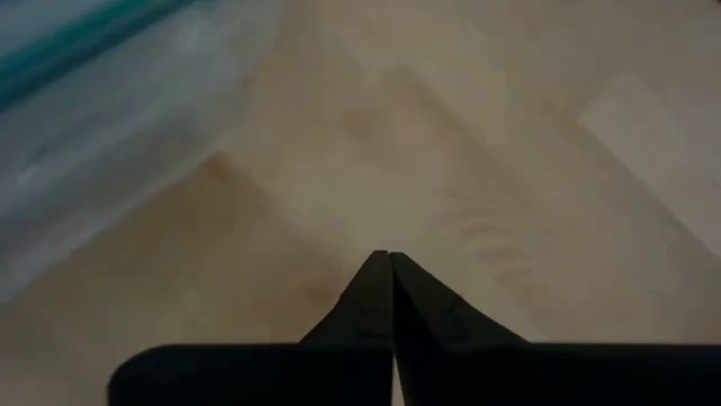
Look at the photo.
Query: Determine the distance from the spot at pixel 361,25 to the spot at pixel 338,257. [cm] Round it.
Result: 11 centimetres
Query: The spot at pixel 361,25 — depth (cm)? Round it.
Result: 17 centimetres
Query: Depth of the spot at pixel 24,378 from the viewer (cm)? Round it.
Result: 13 centimetres
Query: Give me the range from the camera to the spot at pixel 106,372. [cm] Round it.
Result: 13 centimetres
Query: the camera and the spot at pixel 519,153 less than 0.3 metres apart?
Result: yes
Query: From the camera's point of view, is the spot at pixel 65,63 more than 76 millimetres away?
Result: yes
